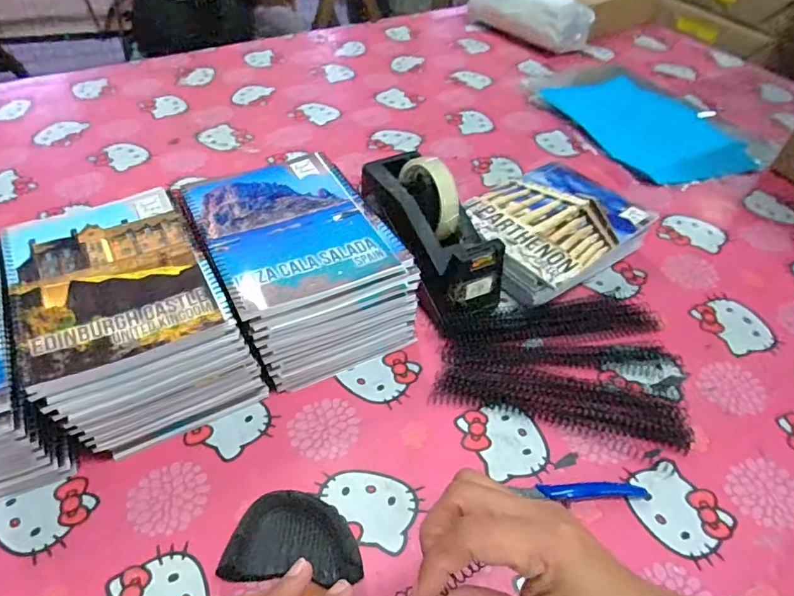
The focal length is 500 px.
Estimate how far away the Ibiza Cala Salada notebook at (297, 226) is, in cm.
46.9
